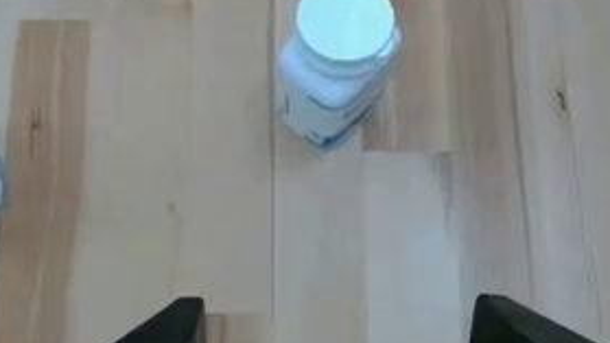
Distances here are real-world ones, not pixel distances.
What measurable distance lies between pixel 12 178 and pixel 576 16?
30.1cm

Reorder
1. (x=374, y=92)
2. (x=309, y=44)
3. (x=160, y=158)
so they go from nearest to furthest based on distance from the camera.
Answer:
(x=309, y=44), (x=374, y=92), (x=160, y=158)

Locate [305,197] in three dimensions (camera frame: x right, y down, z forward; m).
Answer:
(0.000, 0.013, 0.344)

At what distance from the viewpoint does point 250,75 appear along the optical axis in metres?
0.36

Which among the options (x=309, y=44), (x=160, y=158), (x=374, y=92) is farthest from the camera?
(x=160, y=158)

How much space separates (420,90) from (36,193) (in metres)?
0.20

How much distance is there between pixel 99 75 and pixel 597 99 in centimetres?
25.4

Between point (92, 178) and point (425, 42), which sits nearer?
point (92, 178)

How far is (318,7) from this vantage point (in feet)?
0.93

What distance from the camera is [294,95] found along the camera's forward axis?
12.42 inches

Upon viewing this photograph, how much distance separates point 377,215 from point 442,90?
74 mm

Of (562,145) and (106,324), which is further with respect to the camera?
(562,145)

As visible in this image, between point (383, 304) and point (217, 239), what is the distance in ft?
0.28

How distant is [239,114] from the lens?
1.171 ft

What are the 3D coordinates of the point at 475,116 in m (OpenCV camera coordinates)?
(0.085, -0.027, 0.361)

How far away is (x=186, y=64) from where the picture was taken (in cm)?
36.4

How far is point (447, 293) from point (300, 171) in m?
0.09

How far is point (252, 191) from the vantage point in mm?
345

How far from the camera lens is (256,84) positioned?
0.36 meters

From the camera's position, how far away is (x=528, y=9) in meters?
0.38

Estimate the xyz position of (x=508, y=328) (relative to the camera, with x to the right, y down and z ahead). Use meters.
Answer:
(0.026, 0.021, 0.092)

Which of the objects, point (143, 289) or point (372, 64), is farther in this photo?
point (143, 289)

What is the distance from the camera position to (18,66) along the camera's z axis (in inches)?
14.20
